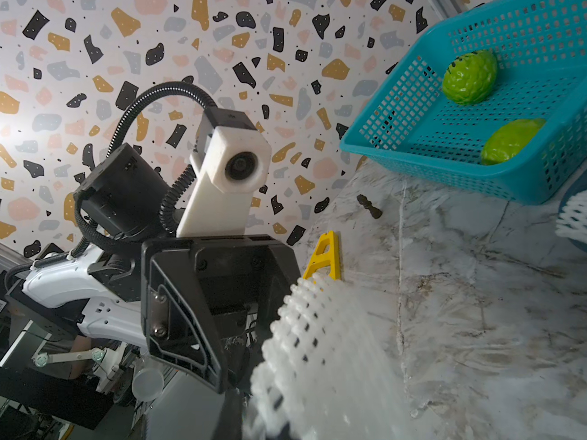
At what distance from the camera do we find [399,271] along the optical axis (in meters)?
0.469

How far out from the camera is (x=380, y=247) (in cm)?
52.5

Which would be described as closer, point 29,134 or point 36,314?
point 36,314

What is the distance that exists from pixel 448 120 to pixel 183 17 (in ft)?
1.771

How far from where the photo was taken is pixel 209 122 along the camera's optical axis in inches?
6.66

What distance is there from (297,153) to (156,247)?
23.41 inches

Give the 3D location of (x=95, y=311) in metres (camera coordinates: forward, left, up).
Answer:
(0.422, 0.304, -0.131)

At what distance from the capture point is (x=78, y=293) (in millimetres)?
343

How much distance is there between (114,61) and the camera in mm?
589

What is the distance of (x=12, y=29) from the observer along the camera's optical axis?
524 millimetres

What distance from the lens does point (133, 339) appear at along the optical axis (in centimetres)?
42.8

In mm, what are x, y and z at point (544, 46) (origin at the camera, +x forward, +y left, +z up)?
(467, -334, 217)

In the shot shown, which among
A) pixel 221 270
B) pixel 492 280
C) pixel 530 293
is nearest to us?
pixel 221 270

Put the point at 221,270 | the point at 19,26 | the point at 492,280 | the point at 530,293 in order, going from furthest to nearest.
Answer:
the point at 19,26, the point at 492,280, the point at 530,293, the point at 221,270

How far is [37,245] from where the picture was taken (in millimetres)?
631

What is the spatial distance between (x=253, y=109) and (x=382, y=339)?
1.692 feet

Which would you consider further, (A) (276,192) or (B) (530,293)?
(A) (276,192)

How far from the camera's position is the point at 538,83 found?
0.484 m

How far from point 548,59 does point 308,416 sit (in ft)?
1.905

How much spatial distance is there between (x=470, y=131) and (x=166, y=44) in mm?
583

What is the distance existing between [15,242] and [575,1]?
3.357ft

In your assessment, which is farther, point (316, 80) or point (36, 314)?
point (316, 80)

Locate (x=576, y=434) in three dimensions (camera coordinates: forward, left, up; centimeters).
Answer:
(25.9, -21.5, -15.5)
